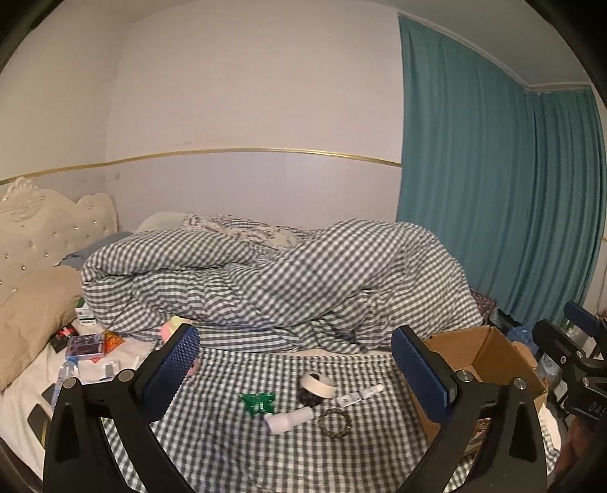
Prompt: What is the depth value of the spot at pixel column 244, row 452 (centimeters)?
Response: around 32.4 centimeters

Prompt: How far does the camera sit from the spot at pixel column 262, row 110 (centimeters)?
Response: around 116.0 centimeters

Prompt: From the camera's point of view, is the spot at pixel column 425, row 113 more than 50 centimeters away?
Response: yes

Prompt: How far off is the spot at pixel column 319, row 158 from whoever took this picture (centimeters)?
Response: around 126.6 centimeters

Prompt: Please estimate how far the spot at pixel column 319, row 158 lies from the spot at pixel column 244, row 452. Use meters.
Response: around 1.362 meters

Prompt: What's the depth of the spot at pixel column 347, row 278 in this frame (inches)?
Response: around 22.0 inches

